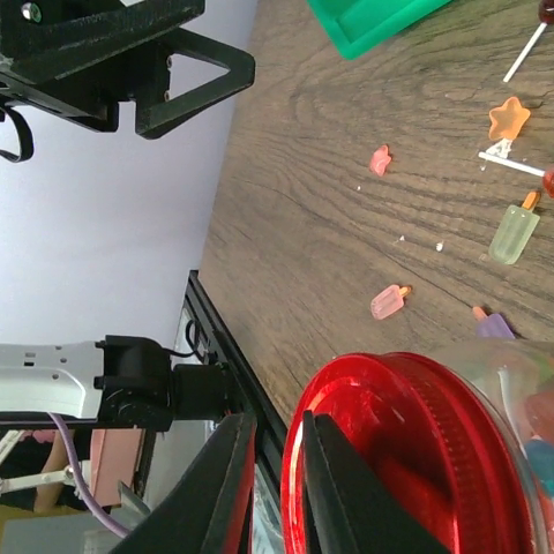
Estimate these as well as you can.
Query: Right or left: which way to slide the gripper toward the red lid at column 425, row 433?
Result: right
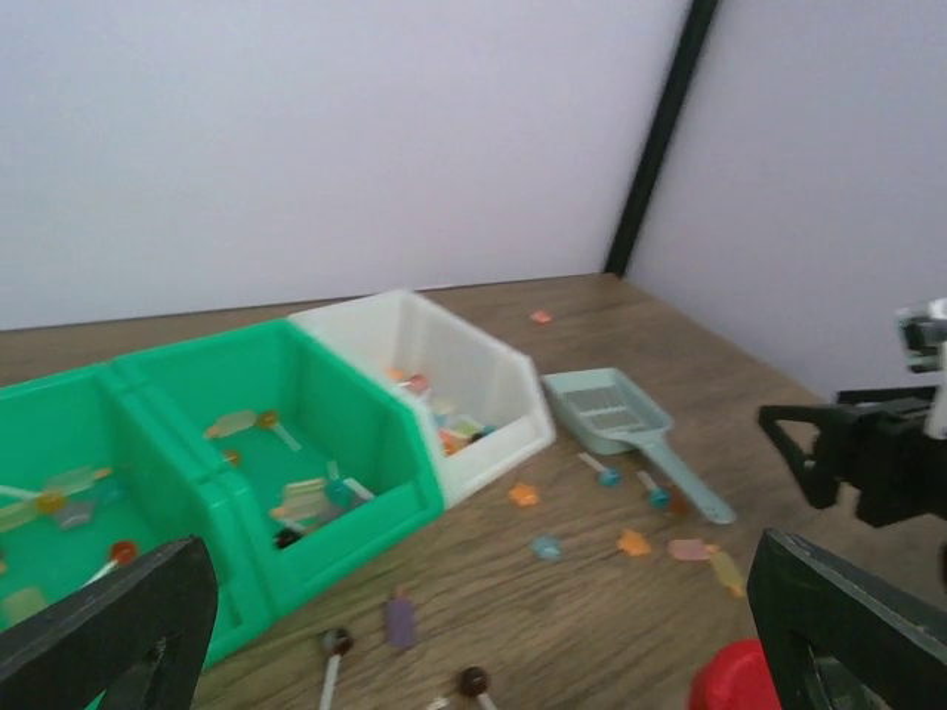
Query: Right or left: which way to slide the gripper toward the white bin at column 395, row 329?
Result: left
